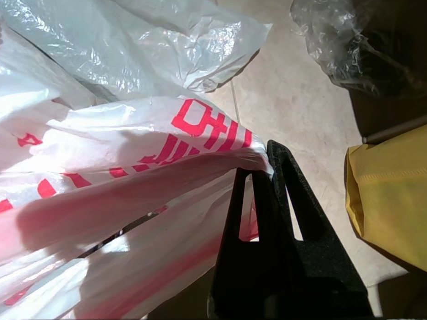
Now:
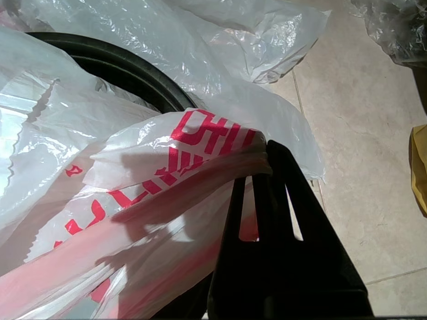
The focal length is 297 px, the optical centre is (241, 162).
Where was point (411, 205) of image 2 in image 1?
[345, 225]
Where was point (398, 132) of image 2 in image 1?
[334, 152]
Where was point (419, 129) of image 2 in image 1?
[354, 150]
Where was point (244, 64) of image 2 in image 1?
[176, 69]
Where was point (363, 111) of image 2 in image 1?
[301, 128]
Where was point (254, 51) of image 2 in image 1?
[188, 55]
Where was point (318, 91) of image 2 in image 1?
[256, 105]
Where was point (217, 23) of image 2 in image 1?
[147, 20]
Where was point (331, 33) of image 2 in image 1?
[272, 48]
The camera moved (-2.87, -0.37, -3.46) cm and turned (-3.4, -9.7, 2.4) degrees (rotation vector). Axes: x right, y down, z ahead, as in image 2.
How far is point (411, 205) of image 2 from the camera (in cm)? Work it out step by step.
Same point in image 1: (345, 225)
Lens distortion: small
With the camera's turn undone = (345, 225) rotated by (3.4, 9.7, -2.4) degrees = (407, 205)
Shift in x = 407 − 411 = -4 px, too small to triangulate
Estimated depth ≈ 48.8 cm
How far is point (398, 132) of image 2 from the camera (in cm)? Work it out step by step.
Same point in image 1: (334, 152)
Lens distortion: small
With the camera's turn undone = (334, 152) rotated by (3.4, 9.7, -2.4) degrees = (393, 128)
Shift in x = 393 − 398 = -5 px, too small to triangulate
Estimated depth ≈ 50.4 cm
